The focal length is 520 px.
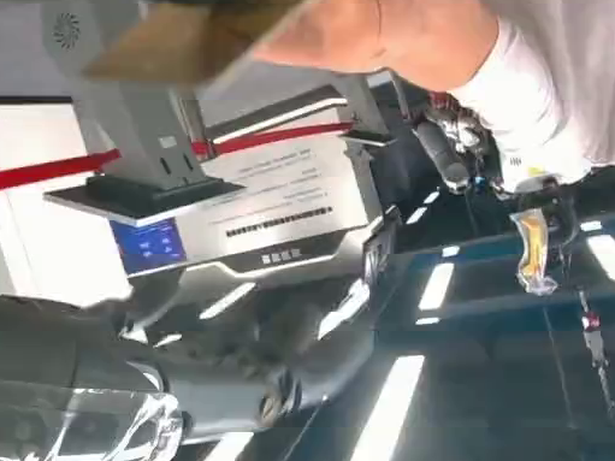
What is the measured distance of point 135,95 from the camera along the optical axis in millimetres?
1190

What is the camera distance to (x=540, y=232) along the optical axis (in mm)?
1640

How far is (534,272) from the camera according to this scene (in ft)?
5.44

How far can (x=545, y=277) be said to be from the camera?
5.421 feet

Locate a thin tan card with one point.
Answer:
[240,17]

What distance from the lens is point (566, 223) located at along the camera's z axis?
1686 millimetres
